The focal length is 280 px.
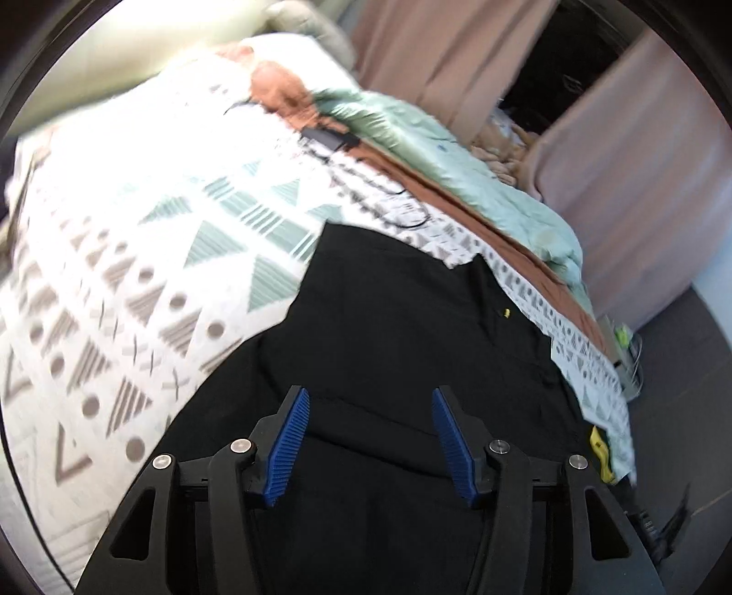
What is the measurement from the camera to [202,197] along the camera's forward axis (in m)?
0.278

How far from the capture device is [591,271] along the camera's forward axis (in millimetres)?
1219

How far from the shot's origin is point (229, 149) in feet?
1.179

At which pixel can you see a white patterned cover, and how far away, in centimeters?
[137,284], 18.6 centimeters

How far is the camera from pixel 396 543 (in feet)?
0.521

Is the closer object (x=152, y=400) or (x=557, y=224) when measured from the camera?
(x=152, y=400)

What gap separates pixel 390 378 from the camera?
0.247 meters

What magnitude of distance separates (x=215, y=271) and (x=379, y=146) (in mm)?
634

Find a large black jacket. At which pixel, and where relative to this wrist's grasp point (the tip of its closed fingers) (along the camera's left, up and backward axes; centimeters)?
(403, 330), offset (-3.8, 2.3, -16.0)

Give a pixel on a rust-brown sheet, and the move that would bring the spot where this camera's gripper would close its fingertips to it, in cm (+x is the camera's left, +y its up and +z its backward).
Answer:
(284, 96), offset (20.4, 58.3, -38.8)

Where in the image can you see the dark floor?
(677, 366)

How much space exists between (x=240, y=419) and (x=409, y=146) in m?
0.787

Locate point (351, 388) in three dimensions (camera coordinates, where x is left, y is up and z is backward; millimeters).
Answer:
(12, -56, -223)

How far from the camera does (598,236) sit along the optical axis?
1.102 metres

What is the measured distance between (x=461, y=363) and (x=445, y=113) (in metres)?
1.149

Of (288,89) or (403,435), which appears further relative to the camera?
(288,89)

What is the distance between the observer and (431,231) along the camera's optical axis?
492mm

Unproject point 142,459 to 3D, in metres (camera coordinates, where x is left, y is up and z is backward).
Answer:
(0.146, -0.092, -0.123)

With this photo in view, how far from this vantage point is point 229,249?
26.4 centimetres

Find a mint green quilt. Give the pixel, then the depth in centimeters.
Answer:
(481,170), 95.8 centimeters

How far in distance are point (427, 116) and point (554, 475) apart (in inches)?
47.35

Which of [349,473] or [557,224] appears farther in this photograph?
[557,224]
